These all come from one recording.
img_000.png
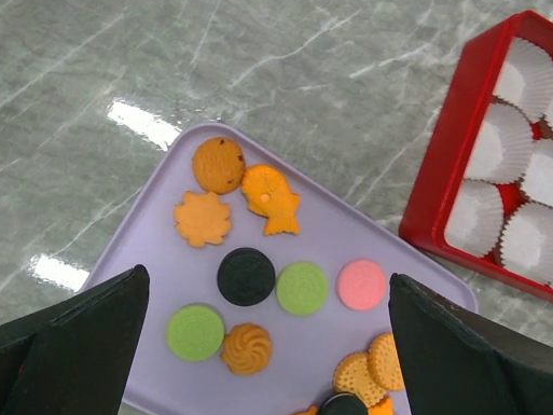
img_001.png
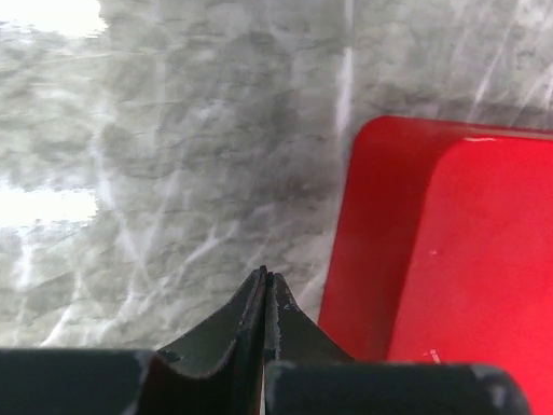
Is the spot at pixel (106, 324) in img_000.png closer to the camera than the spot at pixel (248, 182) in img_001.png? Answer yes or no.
yes
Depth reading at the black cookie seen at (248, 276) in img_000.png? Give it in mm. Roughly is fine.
approximately 328 mm
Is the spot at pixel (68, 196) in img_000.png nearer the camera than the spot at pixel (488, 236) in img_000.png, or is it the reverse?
the spot at pixel (68, 196) in img_000.png
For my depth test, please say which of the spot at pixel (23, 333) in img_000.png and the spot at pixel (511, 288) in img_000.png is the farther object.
the spot at pixel (511, 288) in img_000.png
